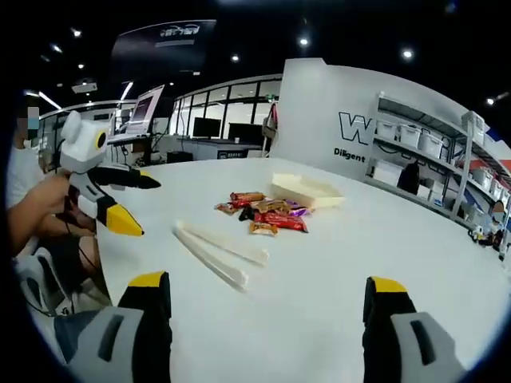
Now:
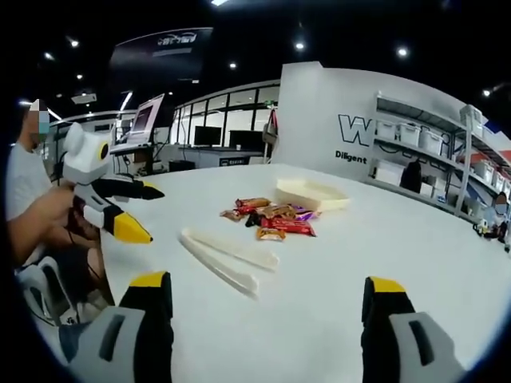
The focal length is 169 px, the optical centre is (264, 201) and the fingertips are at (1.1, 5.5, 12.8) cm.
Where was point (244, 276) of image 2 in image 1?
[235, 270]
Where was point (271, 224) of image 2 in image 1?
[264, 219]
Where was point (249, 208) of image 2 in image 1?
[243, 202]
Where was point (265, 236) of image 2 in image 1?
[257, 230]
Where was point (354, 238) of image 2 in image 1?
[347, 236]
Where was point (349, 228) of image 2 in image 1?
[342, 226]
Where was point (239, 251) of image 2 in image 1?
[232, 245]
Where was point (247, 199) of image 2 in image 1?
[242, 193]
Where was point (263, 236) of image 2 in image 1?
[255, 230]
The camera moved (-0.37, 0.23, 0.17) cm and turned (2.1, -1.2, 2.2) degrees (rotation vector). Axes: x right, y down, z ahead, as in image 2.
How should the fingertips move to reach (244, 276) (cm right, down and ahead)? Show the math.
Match in image 1: (235, 270)
Lens distortion: small
With the camera's turn undone = (235, 270) rotated by (-2.1, 1.2, -2.2) degrees = (241, 278)
Parallax in x = 241 − 244 = -3 px, too small to triangulate
Estimated depth ≈ 17.3 cm
Right of the camera ≈ -2.3 cm
Down from the camera ≈ 8.3 cm
From the fingertips = (right, down, depth) − fingertips = (-2.3, 8.3, 17.3) − (1.1, 5.5, 12.8) = (-3.4, 2.8, 4.5) cm
Would closing now pinch that exact spot? no
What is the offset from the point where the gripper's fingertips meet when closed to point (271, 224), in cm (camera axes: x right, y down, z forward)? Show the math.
Match in image 1: (264, 219)
Lens distortion: small
With the camera's turn undone = (264, 219) rotated by (-2.1, 1.2, -2.2) degrees = (268, 225)
Parallax in x = 268 − 271 = -3 px, too small to triangulate
Estimated depth ≈ 27.5 cm
Right of the camera ≈ 1.0 cm
Down from the camera ≈ 3.8 cm
From the fingertips = (right, down, depth) − fingertips = (1.0, 3.8, 27.5) − (1.1, 5.5, 12.8) = (-0.1, -1.7, 14.7) cm
Would closing now pinch that exact spot? no
